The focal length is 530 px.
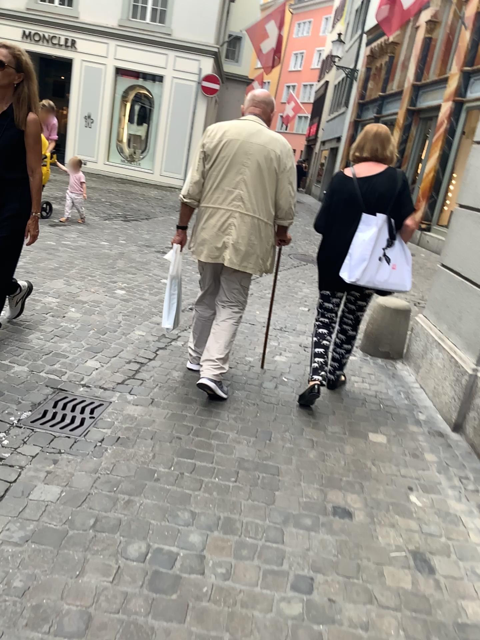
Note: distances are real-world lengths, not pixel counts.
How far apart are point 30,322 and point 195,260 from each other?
133 cm

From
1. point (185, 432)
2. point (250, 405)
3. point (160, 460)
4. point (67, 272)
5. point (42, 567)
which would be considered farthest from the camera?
point (67, 272)

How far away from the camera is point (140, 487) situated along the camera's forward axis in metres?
2.14

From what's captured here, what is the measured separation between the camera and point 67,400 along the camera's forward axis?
2.74 m

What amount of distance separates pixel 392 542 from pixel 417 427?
1.06 metres

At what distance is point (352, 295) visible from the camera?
304cm

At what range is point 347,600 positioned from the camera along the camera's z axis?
172 centimetres

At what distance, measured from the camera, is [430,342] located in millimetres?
3443

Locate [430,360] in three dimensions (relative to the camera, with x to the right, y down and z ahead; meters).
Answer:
(1.22, 0.30, 3.39)

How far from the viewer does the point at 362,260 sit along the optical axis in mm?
2727

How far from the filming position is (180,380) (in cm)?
316

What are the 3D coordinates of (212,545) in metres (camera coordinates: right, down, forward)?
(-0.09, 0.82, 1.88)

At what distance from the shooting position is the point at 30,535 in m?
1.82

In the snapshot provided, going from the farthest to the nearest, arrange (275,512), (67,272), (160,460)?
(67,272) → (160,460) → (275,512)

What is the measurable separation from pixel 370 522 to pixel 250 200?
1.62 metres

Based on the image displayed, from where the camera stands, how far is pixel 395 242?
9.36 ft

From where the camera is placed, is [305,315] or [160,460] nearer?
[160,460]

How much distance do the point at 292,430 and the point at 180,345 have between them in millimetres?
1203

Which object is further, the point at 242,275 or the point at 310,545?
the point at 242,275

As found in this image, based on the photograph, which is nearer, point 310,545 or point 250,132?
point 310,545

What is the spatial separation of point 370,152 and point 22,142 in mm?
1837

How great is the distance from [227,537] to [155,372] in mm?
1443

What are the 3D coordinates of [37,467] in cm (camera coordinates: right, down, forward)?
(-83, 64, 219)
